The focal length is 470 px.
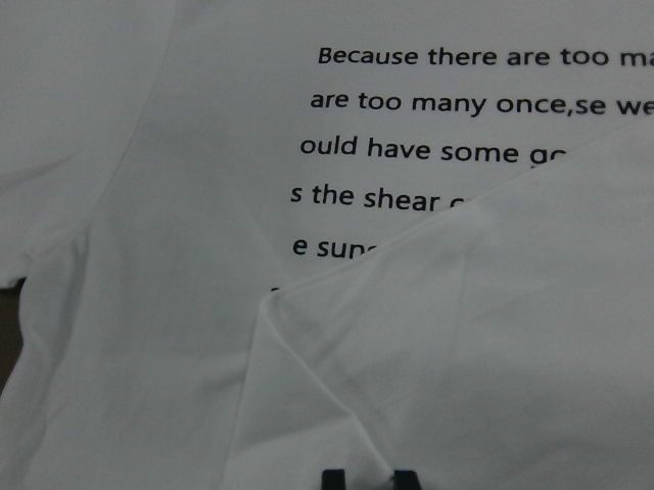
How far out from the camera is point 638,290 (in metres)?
0.169

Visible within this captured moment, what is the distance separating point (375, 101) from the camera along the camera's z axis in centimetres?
20.8

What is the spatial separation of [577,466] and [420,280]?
8.1cm

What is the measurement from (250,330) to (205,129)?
9.6 centimetres

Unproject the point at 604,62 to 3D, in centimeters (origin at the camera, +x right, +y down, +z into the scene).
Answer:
(11.5, -7.6, 19.7)

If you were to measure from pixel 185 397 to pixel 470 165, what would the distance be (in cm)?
14.7

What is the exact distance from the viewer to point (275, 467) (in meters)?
0.171

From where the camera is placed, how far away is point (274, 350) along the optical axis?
184mm

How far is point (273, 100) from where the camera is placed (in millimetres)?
217

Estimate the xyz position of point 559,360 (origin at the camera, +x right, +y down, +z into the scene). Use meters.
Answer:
(0.082, 0.041, 0.166)

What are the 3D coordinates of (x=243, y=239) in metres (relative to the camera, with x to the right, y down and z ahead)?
(-0.036, -0.002, 0.200)

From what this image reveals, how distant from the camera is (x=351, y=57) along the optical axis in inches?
8.52

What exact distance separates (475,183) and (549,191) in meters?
0.028

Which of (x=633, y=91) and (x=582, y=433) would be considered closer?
(x=582, y=433)

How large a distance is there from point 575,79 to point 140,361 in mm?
214

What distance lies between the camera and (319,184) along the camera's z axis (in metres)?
0.202

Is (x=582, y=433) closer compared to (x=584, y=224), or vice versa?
(x=582, y=433)

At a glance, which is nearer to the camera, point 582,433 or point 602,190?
point 582,433

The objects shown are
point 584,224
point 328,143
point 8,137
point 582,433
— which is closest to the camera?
point 582,433

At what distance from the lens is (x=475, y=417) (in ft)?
0.543

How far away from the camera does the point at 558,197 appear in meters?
0.184

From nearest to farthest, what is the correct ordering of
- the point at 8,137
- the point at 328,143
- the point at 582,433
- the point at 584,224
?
the point at 582,433 → the point at 584,224 → the point at 328,143 → the point at 8,137

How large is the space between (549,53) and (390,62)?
6.7cm
